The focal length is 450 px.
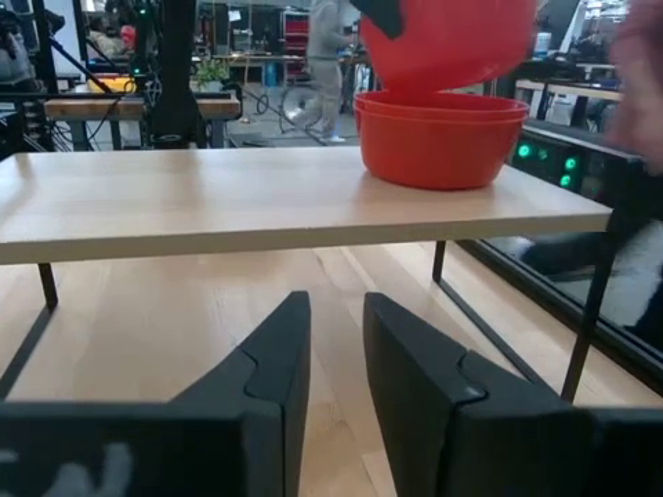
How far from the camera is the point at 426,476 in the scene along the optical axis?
0.071 metres

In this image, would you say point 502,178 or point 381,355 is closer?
point 381,355

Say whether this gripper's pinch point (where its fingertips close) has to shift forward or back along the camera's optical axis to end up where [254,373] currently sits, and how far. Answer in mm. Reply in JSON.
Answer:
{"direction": "back", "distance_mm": 45}

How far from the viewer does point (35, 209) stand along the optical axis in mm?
238

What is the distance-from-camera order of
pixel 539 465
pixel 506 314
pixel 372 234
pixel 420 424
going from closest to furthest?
pixel 539 465 → pixel 420 424 → pixel 372 234 → pixel 506 314

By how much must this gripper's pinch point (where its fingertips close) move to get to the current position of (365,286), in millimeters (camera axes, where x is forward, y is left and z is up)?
(372, -33, -22)

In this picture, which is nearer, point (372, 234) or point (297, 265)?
point (372, 234)

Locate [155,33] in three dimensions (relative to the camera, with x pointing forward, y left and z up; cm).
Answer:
(57.3, 23.4, 28.5)

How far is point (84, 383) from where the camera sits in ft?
1.028

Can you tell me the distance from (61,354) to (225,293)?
156mm

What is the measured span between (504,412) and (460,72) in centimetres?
29.8

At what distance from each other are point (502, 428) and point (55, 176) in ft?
1.057

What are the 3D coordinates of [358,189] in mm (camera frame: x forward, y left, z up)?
(305, -17, 40)

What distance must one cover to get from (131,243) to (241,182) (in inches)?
4.01

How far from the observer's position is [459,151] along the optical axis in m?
0.307

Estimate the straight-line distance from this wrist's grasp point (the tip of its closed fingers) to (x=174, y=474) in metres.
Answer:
0.077

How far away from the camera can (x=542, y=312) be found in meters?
0.463

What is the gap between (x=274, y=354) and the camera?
71 millimetres

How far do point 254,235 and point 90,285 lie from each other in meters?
0.287

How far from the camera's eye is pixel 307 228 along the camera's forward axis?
0.804ft

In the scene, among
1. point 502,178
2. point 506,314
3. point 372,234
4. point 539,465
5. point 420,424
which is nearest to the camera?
point 539,465

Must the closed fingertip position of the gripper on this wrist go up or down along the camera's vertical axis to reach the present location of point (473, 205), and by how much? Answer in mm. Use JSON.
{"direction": "up", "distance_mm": 47}

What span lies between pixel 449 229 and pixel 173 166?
20.6 centimetres

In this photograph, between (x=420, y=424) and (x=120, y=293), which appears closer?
(x=420, y=424)

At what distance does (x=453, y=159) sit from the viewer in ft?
1.021

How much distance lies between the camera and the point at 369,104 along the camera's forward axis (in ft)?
1.036

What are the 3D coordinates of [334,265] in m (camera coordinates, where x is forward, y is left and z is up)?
(0.520, -0.003, -0.020)
